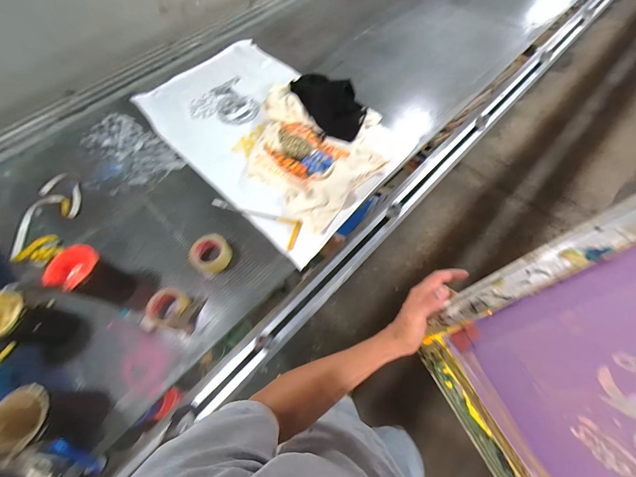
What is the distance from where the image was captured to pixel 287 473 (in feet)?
0.76

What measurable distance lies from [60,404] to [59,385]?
0.06 meters

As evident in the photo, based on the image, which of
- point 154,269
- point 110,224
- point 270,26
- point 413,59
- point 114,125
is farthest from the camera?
point 270,26

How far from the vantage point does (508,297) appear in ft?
1.20

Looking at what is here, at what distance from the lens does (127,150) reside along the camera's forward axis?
97.4cm

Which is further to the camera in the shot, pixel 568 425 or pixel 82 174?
pixel 82 174

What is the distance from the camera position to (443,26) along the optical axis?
1.23m

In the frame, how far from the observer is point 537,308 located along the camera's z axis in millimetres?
364

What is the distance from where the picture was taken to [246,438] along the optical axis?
27.5 cm

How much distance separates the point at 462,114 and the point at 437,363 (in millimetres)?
1401

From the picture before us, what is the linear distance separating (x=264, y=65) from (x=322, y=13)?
0.50m

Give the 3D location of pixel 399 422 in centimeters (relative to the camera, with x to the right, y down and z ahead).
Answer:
(37.0, 83.7, 123.0)

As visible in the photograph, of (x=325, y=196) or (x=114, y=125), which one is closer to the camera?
(x=325, y=196)

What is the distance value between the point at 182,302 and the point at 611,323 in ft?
2.58

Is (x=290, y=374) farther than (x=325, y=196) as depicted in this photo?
No

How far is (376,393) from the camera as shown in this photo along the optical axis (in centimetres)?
130.4

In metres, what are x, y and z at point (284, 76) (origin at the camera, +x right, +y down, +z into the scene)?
(-0.136, -0.670, 1.116)

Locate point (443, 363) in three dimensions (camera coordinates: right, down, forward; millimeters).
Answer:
(200, 199, 431)

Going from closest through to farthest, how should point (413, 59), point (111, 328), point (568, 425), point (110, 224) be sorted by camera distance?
point (568, 425), point (111, 328), point (110, 224), point (413, 59)

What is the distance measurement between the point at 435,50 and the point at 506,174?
3.216 feet

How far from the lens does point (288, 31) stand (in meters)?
1.29

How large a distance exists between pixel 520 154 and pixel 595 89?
32.70 inches

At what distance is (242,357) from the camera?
0.63 meters
